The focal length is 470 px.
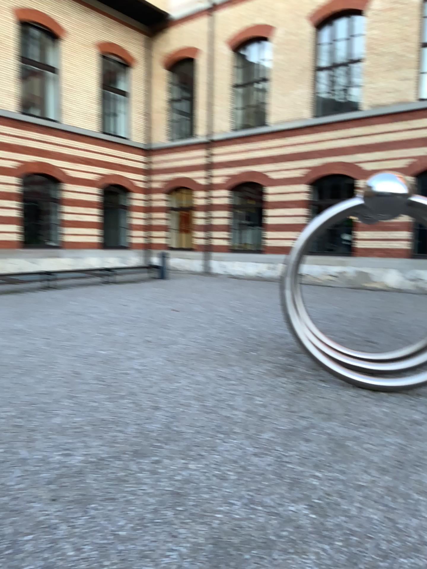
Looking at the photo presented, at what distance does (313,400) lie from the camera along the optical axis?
4.46m

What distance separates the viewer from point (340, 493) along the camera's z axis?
285cm

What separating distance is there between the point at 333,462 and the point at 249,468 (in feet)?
1.97

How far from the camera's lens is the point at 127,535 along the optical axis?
243cm

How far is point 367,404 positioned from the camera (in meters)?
4.35

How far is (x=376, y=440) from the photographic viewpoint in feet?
11.8

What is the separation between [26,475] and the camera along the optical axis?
117 inches

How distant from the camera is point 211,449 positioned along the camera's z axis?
133 inches

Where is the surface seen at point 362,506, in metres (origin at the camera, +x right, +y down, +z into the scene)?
(0.87, 1.32, 2.72)

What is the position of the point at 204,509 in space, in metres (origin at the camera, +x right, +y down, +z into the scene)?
(-0.05, 1.31, 2.67)

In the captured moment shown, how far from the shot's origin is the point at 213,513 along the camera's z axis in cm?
264

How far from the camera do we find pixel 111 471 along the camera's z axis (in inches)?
120

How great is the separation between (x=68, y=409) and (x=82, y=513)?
5.09ft

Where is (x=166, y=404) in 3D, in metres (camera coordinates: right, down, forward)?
(-0.41, 1.13, 4.22)
